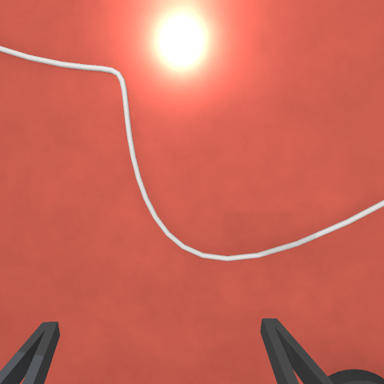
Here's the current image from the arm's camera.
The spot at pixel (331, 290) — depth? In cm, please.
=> 37.4
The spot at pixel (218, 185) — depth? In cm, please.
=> 35.8
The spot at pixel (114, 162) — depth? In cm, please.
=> 36.0
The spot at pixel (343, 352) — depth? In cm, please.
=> 38.9
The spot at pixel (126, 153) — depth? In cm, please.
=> 35.7
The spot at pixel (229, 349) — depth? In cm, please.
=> 39.8
